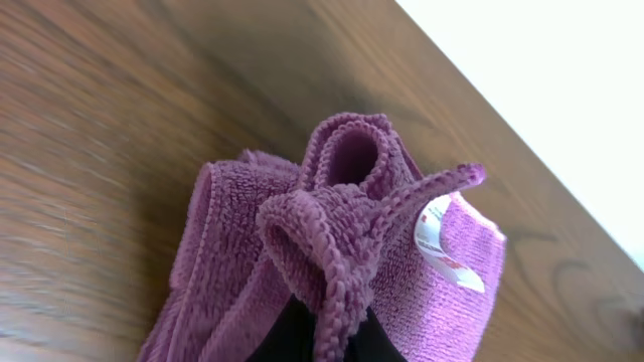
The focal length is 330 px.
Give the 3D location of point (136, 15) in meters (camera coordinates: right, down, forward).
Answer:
(-0.082, -0.073, 0.142)

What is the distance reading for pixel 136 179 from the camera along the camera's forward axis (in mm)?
136

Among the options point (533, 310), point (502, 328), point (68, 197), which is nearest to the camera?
point (68, 197)

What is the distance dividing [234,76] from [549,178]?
13.60 inches

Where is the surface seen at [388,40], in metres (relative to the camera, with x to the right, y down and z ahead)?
(0.045, -0.099, 0.229)

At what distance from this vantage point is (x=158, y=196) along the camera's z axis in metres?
0.140

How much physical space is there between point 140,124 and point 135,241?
5.0cm

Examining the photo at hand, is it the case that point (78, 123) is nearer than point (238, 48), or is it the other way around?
point (78, 123)

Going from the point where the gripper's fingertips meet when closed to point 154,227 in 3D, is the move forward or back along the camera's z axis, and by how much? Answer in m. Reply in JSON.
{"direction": "forward", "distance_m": 0.043}

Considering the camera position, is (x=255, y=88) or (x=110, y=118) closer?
(x=110, y=118)

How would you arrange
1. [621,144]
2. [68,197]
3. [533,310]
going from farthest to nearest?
[621,144]
[533,310]
[68,197]

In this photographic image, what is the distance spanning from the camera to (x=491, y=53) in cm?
27.7

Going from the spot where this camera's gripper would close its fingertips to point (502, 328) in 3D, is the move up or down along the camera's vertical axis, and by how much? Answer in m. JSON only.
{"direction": "down", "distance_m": 0.090}

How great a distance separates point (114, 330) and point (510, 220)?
0.303 m

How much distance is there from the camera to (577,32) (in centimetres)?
25.3

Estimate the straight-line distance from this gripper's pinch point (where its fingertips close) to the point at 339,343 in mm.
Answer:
30

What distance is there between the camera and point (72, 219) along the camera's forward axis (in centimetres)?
12.4

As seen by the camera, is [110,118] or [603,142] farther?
[603,142]

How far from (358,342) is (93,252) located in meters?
0.117

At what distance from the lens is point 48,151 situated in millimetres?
121

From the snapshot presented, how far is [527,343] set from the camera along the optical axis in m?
0.294

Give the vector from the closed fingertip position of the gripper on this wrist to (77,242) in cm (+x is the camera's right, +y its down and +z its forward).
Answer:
(-9.3, -1.0, 2.8)

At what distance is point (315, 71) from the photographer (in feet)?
0.629

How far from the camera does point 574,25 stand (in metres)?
0.249

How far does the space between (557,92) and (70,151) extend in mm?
362

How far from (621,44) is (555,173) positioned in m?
0.144

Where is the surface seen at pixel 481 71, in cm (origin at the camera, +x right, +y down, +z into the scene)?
(13.8, -9.6, 28.5)
